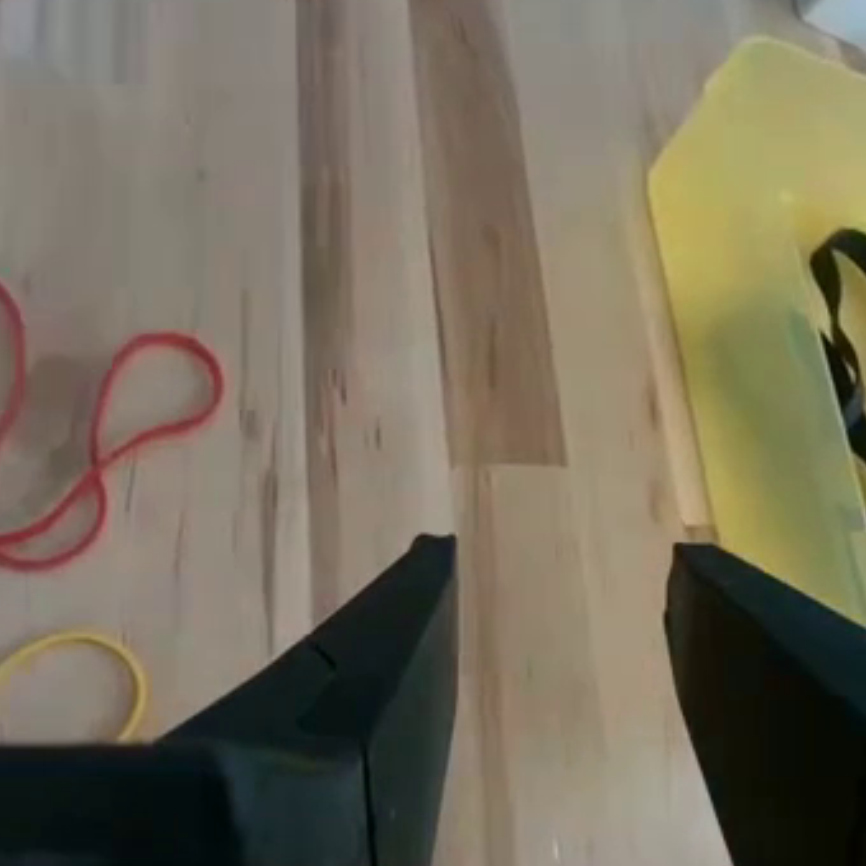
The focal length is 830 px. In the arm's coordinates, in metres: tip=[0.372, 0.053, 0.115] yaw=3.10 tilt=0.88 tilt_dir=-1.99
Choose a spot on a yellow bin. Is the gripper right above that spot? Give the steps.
Yellow bin: pixel (811, 151)
Where the gripper would land: (337, 681)
Error right in the image: about 0.180 m
Error up in the image: about 0.228 m
Image right, in the arm's axes = (cos(yaw), sin(yaw)) = (cos(3.10), sin(3.10)) = (-0.999, 0.042)
Image up, in the arm's axes = (-sin(yaw), cos(yaw)) = (-0.042, -0.999)
Move = error right * image right + error up * image up = 0.180 * (-0.999, 0.042) + 0.228 * (-0.042, -0.999) = (-0.189, -0.220) m
Target = tip + move = (0.372, 0.053) + (-0.189, -0.220) = (0.183, -0.167) m
Length of the move = sqrt((-0.189)^2 + (-0.220)^2) = 0.290 m
Lined up (within 0.02 m)? 0.290 >= 0.02, so no
